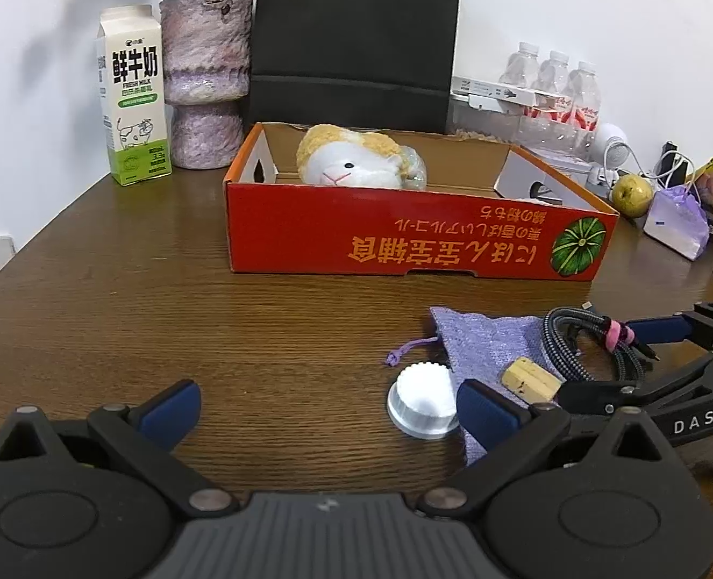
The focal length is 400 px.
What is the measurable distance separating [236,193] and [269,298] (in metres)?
0.074

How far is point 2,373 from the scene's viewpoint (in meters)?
0.172

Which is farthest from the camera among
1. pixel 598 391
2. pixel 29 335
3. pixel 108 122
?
pixel 108 122

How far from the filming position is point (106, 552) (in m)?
0.039

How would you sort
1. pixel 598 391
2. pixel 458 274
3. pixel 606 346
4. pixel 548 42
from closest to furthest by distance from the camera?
pixel 598 391
pixel 606 346
pixel 458 274
pixel 548 42

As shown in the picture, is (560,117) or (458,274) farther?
(560,117)

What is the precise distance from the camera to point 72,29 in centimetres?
42.2

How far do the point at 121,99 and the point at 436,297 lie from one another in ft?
1.354

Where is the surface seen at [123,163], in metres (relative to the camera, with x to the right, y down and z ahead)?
(-0.284, -0.156, 0.416)

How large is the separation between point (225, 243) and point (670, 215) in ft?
1.897

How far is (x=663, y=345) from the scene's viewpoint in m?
0.263

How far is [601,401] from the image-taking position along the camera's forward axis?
17.5 centimetres

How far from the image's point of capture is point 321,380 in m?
0.212

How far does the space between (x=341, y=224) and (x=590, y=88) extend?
0.575 meters

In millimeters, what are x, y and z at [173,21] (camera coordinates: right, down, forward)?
(-215, -325, 368)

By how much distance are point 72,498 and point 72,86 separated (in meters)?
0.708

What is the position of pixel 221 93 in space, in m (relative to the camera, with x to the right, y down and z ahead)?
(-0.163, -0.241, 0.430)

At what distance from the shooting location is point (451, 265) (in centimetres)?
30.3

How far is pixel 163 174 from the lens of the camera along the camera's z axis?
46.4cm

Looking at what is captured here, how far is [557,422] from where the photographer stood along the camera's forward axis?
87 mm

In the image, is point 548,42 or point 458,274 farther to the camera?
point 548,42

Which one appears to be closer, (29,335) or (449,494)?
(449,494)

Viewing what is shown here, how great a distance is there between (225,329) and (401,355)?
10.9 cm
